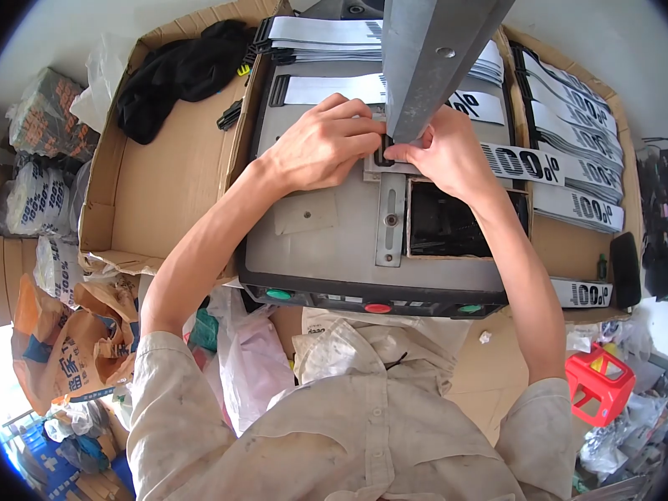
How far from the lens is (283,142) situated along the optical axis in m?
0.26

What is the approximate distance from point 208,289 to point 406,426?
30.6 cm

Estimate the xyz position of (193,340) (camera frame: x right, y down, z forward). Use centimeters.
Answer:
(-63.6, 40.3, 97.7)

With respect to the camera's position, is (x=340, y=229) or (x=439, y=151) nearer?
(x=439, y=151)

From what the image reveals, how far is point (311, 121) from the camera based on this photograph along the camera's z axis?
0.24m

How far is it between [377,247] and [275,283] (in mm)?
146

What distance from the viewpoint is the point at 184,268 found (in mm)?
256

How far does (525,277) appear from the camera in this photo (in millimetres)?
213

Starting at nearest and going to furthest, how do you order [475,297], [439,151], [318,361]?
[439,151] < [475,297] < [318,361]

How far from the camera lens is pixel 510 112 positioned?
0.29 m

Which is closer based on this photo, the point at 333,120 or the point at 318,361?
the point at 333,120

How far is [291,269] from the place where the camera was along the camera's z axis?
1.043 feet

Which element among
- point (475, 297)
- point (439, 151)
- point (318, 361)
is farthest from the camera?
point (318, 361)

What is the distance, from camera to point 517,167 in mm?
280

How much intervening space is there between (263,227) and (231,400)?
60.2 cm

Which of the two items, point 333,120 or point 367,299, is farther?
point 367,299

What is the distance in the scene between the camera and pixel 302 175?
0.26 meters

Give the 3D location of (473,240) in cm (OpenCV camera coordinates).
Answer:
(17.5, -1.2, 28.7)

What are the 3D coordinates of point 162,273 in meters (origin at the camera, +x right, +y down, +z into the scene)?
(-0.205, 0.027, 0.256)

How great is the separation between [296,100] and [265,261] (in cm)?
22.2

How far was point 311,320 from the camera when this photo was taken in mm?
511

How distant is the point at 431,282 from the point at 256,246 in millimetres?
228

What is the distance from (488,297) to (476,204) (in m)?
0.16
